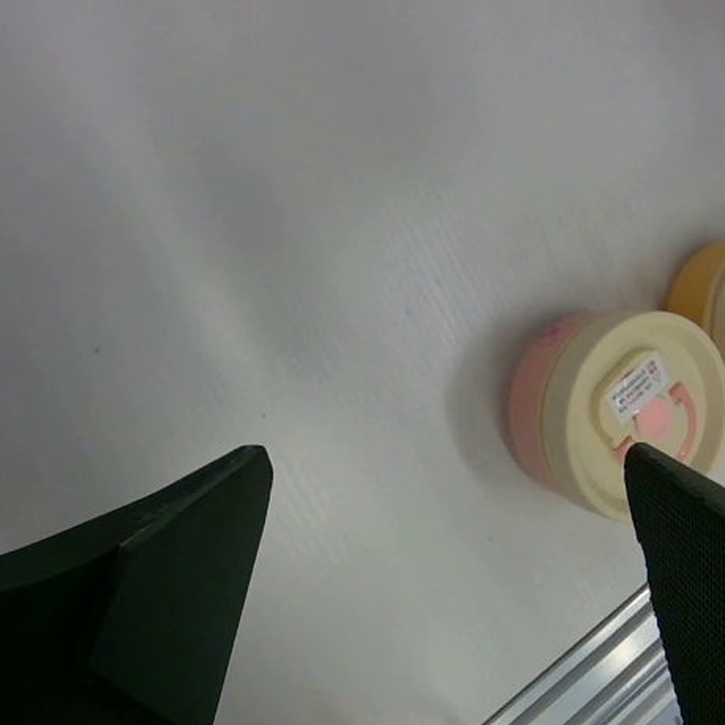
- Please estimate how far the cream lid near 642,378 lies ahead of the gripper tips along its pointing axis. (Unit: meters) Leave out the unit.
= 0.127
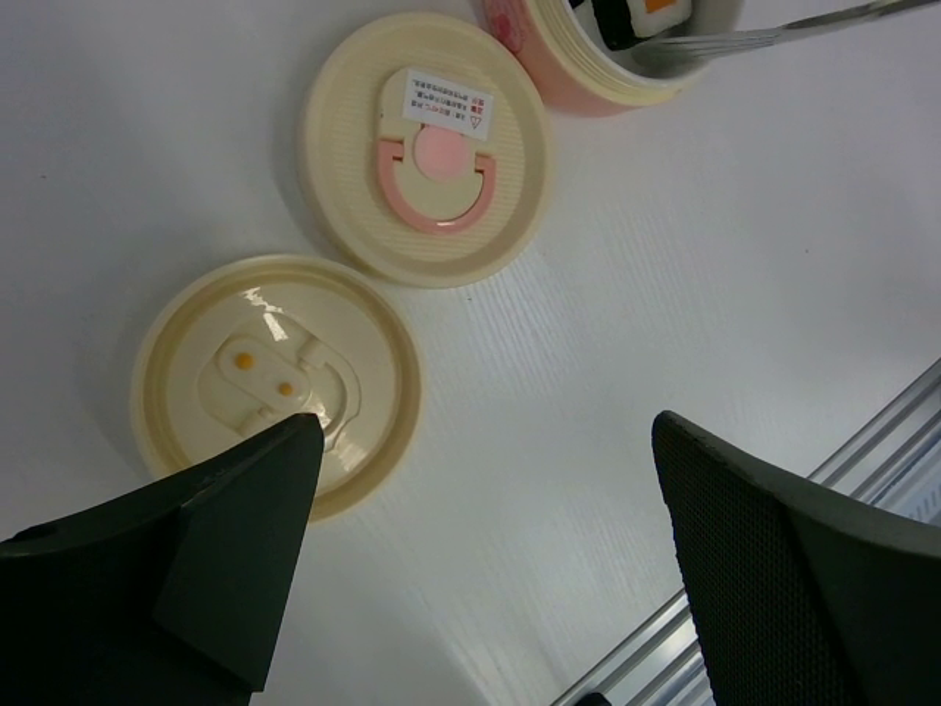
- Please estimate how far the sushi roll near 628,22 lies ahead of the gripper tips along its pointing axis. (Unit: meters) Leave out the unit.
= 0.204
